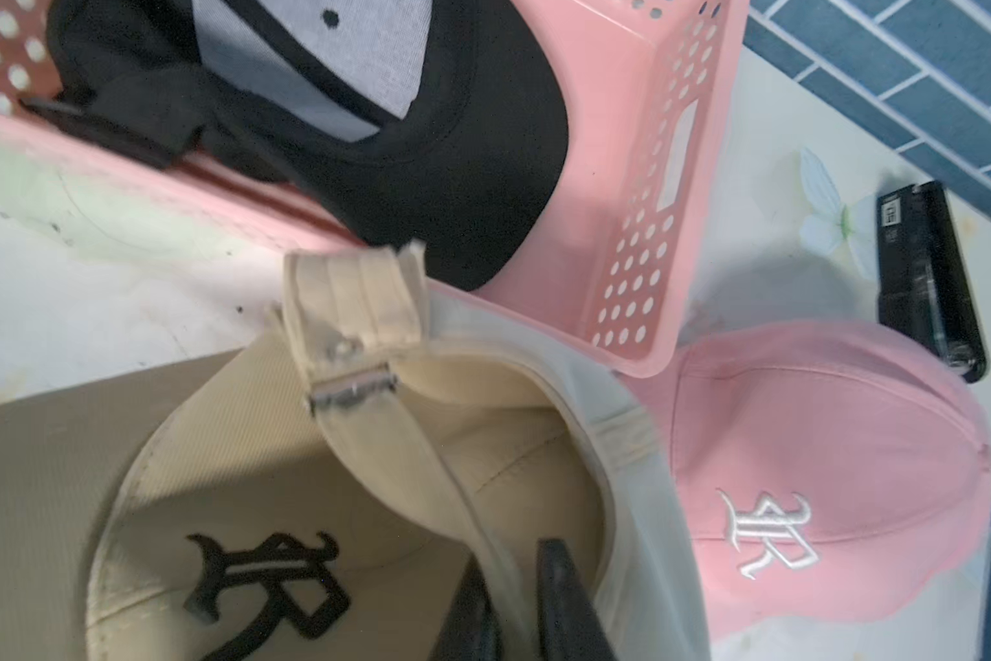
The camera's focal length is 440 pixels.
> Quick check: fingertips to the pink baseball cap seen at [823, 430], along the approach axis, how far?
4.5 in.
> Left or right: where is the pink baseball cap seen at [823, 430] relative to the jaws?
Right.
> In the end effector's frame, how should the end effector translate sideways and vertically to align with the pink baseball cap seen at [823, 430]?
6.3 in to the right, 2.5 in down.
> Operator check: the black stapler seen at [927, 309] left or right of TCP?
Right.
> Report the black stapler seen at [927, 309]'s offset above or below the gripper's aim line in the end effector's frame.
2.6 in down.
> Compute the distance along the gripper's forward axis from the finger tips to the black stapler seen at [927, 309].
9.9 in.
